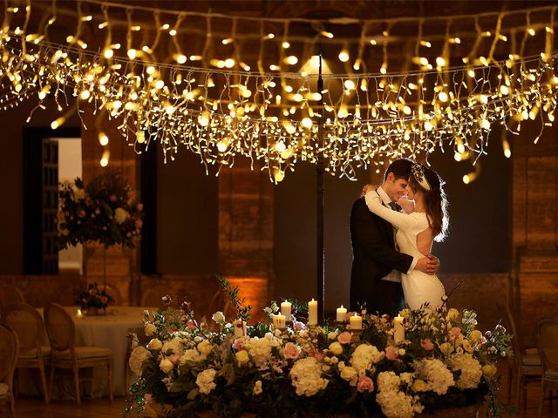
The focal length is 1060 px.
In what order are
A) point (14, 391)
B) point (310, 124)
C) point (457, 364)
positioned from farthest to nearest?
point (14, 391), point (310, 124), point (457, 364)

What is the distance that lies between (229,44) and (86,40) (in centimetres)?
171

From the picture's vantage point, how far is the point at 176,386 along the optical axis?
482 cm

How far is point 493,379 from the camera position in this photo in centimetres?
523

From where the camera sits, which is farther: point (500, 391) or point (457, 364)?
point (500, 391)

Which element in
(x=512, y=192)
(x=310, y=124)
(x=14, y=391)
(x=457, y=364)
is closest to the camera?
(x=457, y=364)

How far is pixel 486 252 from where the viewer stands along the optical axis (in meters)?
13.4

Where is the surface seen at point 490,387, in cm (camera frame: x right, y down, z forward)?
(101, 85, 505)

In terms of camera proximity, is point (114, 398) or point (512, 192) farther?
point (512, 192)

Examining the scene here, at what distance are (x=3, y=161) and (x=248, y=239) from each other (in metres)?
3.98

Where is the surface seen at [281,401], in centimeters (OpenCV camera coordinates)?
(1, 85, 465)

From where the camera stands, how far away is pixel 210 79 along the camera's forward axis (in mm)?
7703

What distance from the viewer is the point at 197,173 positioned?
550 inches

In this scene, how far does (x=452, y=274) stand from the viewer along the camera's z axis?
12.6 metres

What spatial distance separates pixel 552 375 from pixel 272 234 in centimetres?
545

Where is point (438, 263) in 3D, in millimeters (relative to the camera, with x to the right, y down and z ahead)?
(937, 321, 6219)

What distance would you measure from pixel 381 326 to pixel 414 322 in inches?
8.2

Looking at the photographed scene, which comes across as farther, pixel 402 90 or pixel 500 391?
pixel 402 90

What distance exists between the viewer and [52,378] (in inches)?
356

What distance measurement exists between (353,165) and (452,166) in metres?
1.27

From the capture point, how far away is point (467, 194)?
44.2 ft

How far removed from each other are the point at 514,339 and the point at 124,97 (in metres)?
4.70

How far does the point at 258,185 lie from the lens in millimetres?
12523
